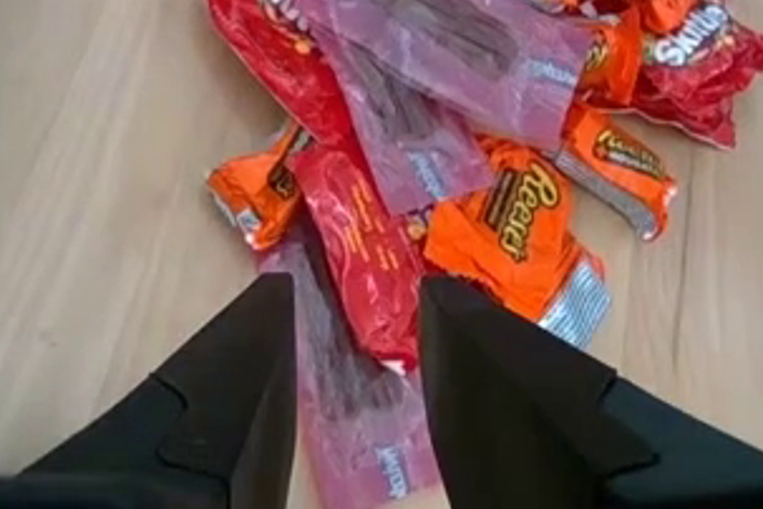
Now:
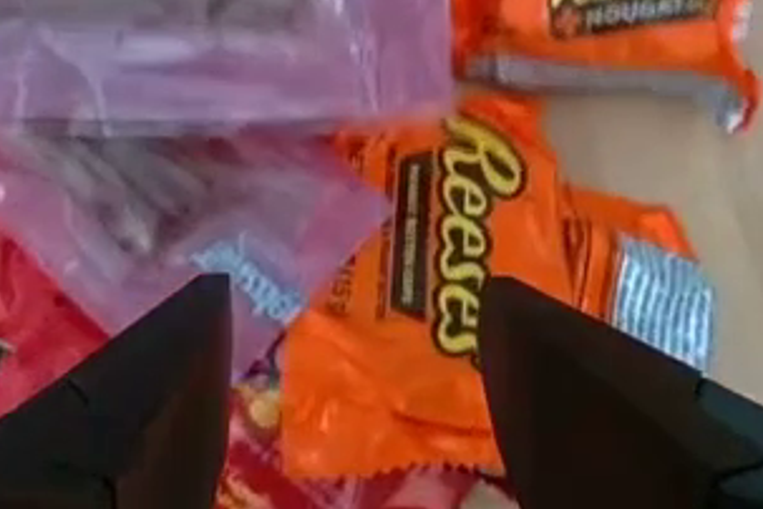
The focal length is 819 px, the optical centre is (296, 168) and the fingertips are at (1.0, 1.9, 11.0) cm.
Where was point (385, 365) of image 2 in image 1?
[474, 240]
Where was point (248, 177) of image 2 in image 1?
[443, 134]
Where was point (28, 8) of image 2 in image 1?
[388, 6]
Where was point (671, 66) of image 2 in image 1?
[634, 194]
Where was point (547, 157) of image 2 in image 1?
[567, 202]
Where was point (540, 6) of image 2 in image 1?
[591, 138]
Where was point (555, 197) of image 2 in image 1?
[564, 221]
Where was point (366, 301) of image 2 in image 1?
[474, 211]
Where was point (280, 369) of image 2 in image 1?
[427, 218]
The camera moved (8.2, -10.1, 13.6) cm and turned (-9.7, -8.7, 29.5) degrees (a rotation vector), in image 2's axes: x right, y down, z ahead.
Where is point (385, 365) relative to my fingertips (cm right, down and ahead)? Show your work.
Match in image 1: (474, 240)
Lens distortion: small
Without the rotation = (474, 240) rotated by (9.7, 8.7, -29.5) degrees = (584, -28)
Shift in y = -28 - 365 = -393 px
Pixels from centre = -28 - 168 = -196 px
Depth = (focal length × move down - pixels from centre × move ahead) / shift = (819 × (-10.1) - (-196) × 13.6) / (-393) = (-8271.9 - (-2665.6)) / (-393) = -5606.3 / (-393) = 14.3 cm
Right of the camera = (x - centre x) × depth / focal length = (385 - 296) × 14.3 / 819 = 1.6 cm
Down from the camera = (y - centre y) × depth / focal length = (365 - 168) × 14.3 / 819 = 3.4 cm
Offset = (right, down, depth) - fingertips = (1.6, 3.4, 14.3) - (1.0, 1.9, 11.0) = (0.6, 1.5, 3.3) cm
Between the fingers? no
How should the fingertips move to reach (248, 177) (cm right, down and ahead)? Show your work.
Match in image 1: (443, 134)
Lens distortion: small
Without the rotation = (443, 134) rotated by (9.7, 8.7, -29.5) degrees = (502, -111)
Shift in y = -111 - 177 = -288 px
Pixels from centre = -111 - 168 = -279 px
Depth = (focal length × move down - pixels from centre × move ahead) / shift = (819 × (-10.1) - (-279) × 13.6) / (-288) = (-8271.9 - (-3794.4)) / (-288) = -4477.5 / (-288) = 15.5 cm
Right of the camera = (x - centre x) × depth / focal length = (248 - 296) × 15.5 / 819 = -0.9 cm
Down from the camera = (y - centre y) × depth / focal length = (177 - 168) × 15.5 / 819 = 0.2 cm
Offset = (right, down, depth) - fingertips = (-0.9, 0.2, 15.5) - (1.0, 1.9, 11.0) = (-1.9, -1.7, 4.5) cm
Between the fingers? no
